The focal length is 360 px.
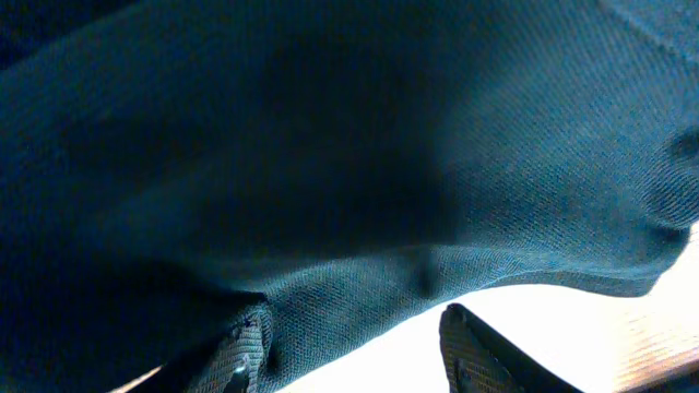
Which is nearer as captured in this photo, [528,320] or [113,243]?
[113,243]

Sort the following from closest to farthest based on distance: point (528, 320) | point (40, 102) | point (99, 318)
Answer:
1. point (40, 102)
2. point (99, 318)
3. point (528, 320)

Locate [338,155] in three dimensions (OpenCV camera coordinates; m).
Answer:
(-0.004, -0.011, 0.096)

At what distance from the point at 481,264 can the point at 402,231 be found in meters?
0.031

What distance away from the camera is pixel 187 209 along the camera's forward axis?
9.4 centimetres

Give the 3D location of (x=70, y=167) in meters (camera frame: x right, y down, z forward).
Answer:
(-0.067, -0.007, 0.084)

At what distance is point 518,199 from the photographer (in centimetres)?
10.8

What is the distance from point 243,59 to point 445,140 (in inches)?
2.21

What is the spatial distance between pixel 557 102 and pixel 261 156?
84 mm

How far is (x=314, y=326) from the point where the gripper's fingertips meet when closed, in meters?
0.025

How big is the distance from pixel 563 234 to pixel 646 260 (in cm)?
3.9

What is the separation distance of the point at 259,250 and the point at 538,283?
10.0 centimetres

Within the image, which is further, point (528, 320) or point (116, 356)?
point (528, 320)

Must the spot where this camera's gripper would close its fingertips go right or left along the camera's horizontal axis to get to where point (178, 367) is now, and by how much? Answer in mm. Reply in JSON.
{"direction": "left", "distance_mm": 29}

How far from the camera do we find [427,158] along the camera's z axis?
0.100 metres

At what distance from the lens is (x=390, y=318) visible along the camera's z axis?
4.72 inches

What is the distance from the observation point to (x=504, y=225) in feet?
0.360

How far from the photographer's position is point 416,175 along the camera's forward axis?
10.1 centimetres

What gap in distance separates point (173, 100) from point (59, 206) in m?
0.039

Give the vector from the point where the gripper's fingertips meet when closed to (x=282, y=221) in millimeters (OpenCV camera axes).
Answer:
(-18, -27, 4)

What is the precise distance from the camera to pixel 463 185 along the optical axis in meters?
0.105

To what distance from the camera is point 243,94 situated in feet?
0.277

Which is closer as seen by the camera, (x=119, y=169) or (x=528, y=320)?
(x=119, y=169)

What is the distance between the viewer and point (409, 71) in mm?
88

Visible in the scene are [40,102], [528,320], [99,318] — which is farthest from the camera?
[528,320]

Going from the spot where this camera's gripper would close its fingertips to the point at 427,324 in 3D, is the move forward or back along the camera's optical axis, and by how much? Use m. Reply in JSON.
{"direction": "forward", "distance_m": 0.037}

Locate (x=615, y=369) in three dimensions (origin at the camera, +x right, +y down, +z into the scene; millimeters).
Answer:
(128, 84, 170)
